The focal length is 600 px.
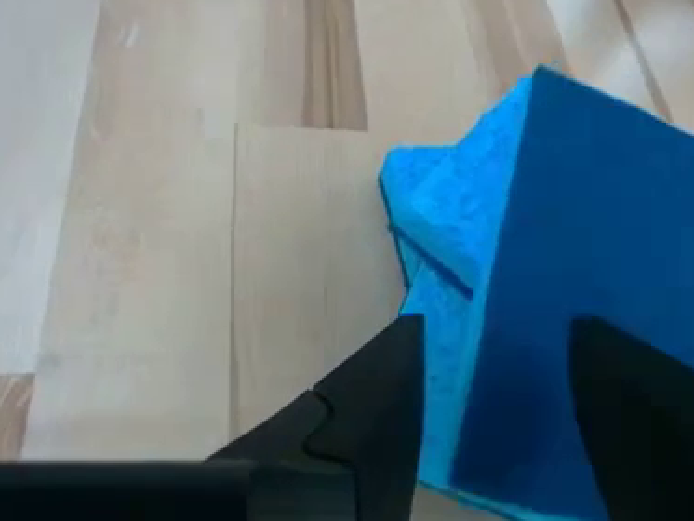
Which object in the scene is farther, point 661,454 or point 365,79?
point 365,79

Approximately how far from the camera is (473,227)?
5.20 inches

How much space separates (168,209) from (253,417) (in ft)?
0.21

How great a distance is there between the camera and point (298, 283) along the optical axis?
0.18 m

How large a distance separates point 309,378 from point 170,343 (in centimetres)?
3.6

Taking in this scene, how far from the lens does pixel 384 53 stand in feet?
0.74

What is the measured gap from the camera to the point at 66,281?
0.549 ft

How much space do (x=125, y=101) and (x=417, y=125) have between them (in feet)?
0.31

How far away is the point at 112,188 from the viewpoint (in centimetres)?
18.2

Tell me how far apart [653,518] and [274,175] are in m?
0.15

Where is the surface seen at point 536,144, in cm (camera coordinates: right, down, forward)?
(4.3, -2.6, 13.1)

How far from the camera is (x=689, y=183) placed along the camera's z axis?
133 mm

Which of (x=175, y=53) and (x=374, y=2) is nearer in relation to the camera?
(x=175, y=53)

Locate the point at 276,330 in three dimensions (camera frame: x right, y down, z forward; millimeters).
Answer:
(-18, 19, 169)

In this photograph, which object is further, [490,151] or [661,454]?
[490,151]

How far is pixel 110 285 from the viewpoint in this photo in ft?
0.55

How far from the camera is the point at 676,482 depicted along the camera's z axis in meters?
0.06

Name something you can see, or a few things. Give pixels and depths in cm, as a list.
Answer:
- top sponge (614, 235): 12.4 cm
